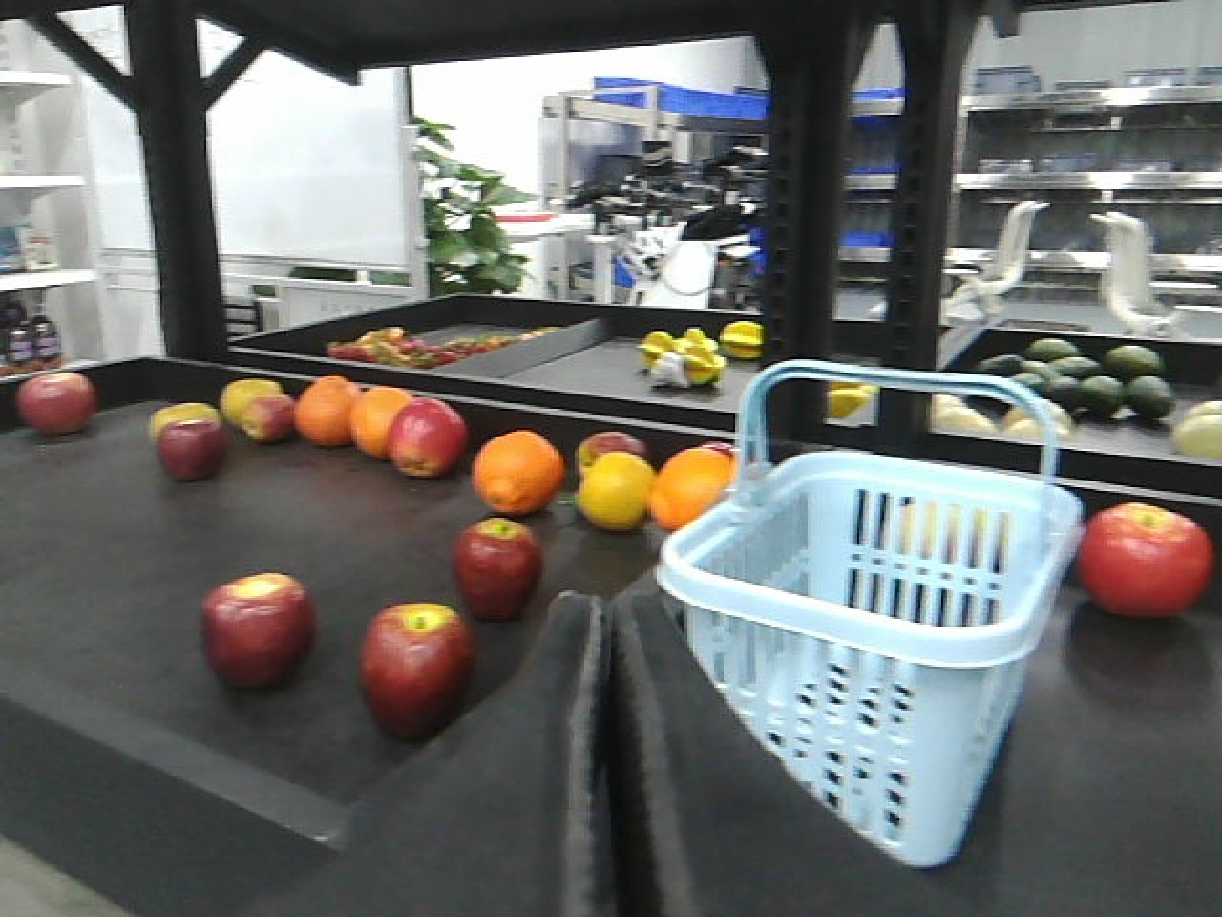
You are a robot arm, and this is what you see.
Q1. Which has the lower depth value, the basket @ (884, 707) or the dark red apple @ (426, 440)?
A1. The basket

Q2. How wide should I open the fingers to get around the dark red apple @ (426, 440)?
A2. 9.0 centimeters

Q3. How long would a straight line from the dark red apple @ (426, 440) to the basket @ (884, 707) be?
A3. 75.7 centimeters

